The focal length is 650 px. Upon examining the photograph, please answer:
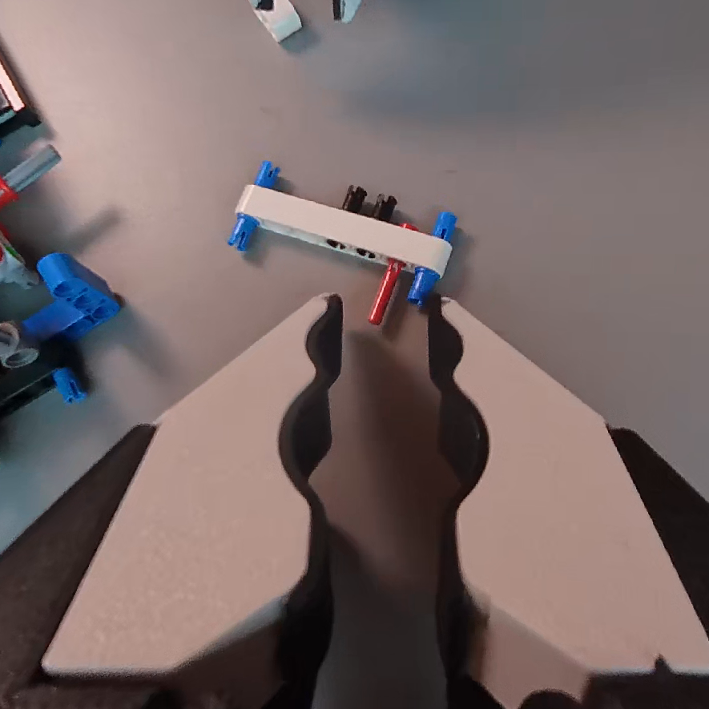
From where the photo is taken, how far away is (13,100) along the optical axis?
18.3 cm

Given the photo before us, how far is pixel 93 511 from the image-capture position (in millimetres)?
82

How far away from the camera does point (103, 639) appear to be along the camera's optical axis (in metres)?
0.067

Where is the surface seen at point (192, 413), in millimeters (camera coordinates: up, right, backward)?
(-9, -24, -99)

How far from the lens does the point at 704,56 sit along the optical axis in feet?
0.537

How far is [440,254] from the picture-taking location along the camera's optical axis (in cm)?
15.3

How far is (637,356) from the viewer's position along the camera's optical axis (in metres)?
0.147

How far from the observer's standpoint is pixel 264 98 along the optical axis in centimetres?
18.0

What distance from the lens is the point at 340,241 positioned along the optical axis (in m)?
0.158

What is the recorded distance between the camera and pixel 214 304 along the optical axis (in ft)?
0.547
